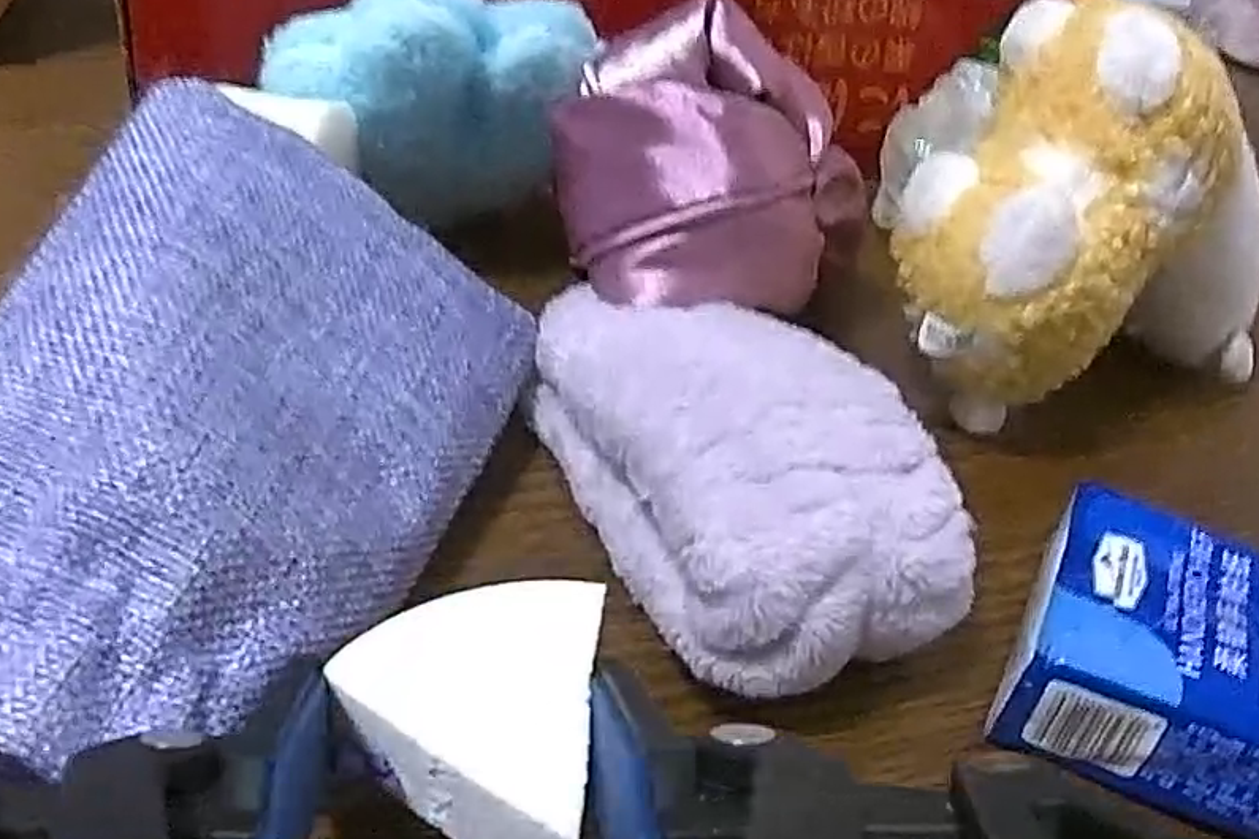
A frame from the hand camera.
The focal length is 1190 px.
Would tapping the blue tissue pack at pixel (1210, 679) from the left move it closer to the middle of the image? No.
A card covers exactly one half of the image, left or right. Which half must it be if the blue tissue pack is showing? Left.
